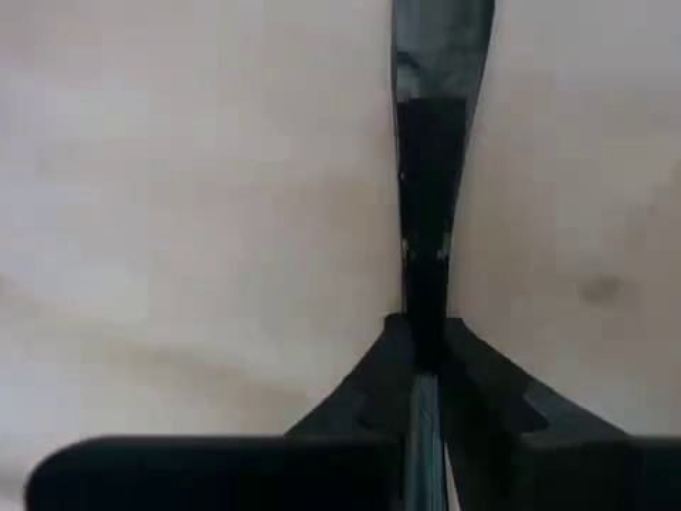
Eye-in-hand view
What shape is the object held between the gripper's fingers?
It is long and slim, widening towards the top of the picture.
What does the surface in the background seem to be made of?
Pale wood, it seems
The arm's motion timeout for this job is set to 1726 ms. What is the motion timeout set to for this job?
1726 ms
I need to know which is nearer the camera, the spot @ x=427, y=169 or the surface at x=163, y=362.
Between the spot @ x=427, y=169 and the surface at x=163, y=362, the lens is nearest to the spot @ x=427, y=169.
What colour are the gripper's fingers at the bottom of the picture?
Black
